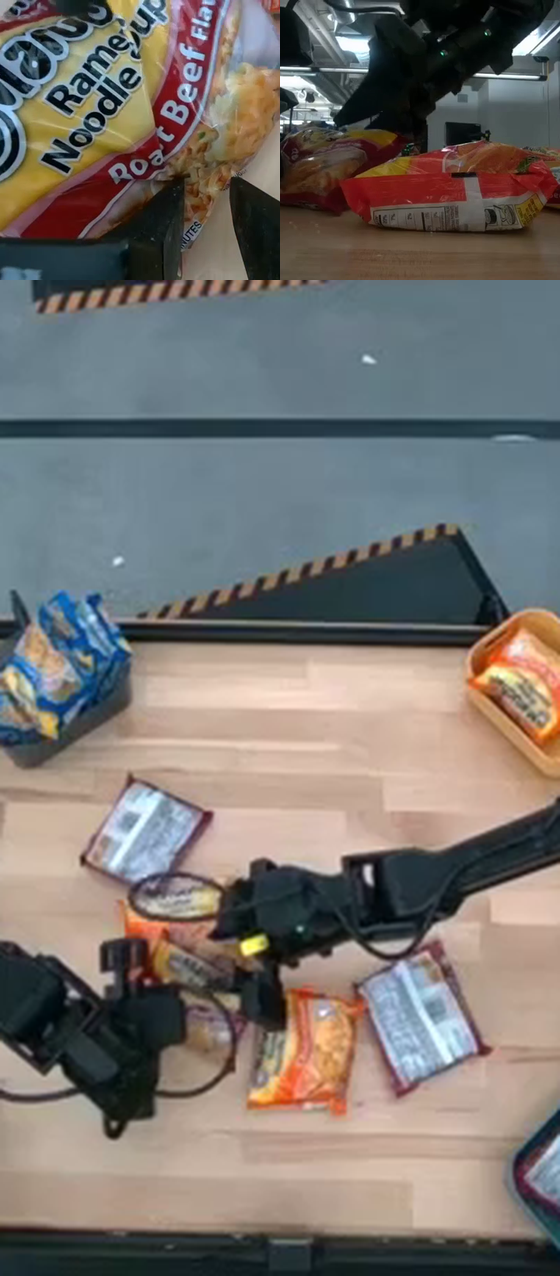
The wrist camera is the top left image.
Tell me the distance from the camera to the Roast Beef packet at (87, 109). Answer in mm. Number only.
Answer:
78
What distance separates the Roast Beef packet at (87, 109) from the point at (142, 23), in mm? Number only.
Answer:
34
Is it the point at (226, 201) or the point at (47, 166) that's closer to the camera?
Answer:
point at (47, 166)
What's the distance between the point at (226, 201) and the point at (96, 191), in mm? Number only.
Answer:
63
Check whether the distance from the camera to the point at (98, 140) exceeds 40mm.
Answer:
yep
Tell me the distance from the camera to the point at (96, 191). Answer in mm. Number only.
Answer:
84
Give the depth of the point at (220, 144) relative to the camera. Answer in mm. Number only.
Answer:
91
